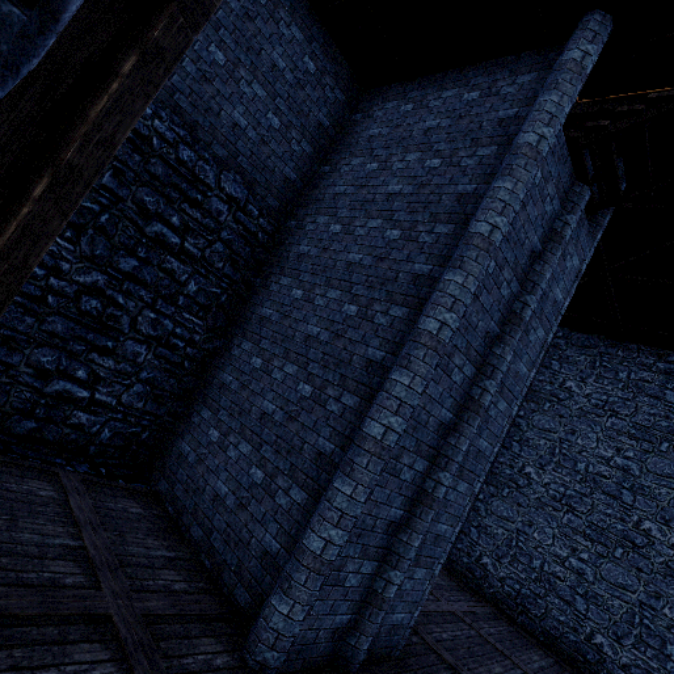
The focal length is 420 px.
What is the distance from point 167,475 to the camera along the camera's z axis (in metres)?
7.83

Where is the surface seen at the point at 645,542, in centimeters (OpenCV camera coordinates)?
(887, 590, 1197)

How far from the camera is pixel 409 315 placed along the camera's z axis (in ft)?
20.1

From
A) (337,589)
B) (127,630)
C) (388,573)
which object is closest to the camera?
(127,630)

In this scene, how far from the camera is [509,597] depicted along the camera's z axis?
13288 millimetres

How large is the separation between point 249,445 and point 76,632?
3304 millimetres

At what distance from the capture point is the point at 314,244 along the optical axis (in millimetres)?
8402

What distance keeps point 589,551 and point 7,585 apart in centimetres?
1443

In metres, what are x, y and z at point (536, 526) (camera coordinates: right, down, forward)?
(6.57, 6.23, 13.72)

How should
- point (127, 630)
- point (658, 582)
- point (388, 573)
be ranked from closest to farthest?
point (127, 630)
point (388, 573)
point (658, 582)

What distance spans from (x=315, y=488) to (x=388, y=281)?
3309 mm

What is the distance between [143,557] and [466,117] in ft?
28.0

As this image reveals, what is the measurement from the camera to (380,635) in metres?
6.24

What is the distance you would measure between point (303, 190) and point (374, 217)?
8.92 feet

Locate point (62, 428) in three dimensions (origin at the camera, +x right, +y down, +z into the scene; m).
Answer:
(-4.55, 1.51, 6.95)

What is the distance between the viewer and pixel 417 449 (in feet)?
18.4

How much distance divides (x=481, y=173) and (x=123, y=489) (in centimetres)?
787

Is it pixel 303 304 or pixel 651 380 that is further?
pixel 651 380

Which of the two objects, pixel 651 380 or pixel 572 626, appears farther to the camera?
pixel 651 380

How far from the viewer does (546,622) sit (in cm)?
1247

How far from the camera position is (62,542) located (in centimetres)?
498

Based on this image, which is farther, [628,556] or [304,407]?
[628,556]

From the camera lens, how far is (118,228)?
6970mm
